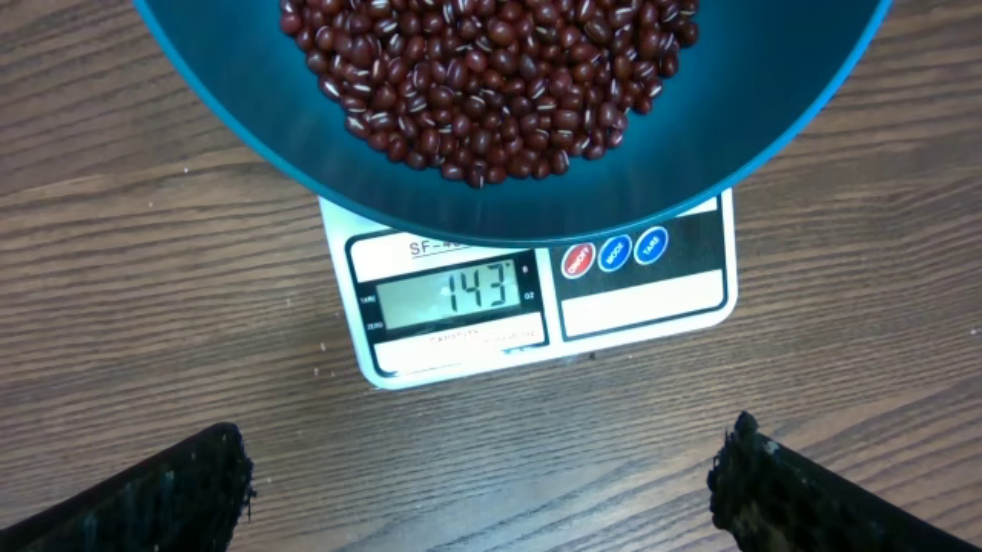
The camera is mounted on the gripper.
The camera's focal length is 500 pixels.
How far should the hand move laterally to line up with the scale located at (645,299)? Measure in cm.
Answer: right 6.0 centimetres
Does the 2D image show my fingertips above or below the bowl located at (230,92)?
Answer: below
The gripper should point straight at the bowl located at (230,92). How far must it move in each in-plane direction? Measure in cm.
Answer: left 5.4 centimetres, up 6.1 centimetres
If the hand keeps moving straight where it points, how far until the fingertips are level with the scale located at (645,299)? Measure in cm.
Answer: 10.1 centimetres
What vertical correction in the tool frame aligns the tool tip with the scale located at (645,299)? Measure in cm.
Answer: down 2.2 centimetres
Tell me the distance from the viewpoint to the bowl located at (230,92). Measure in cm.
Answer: 10.4 centimetres
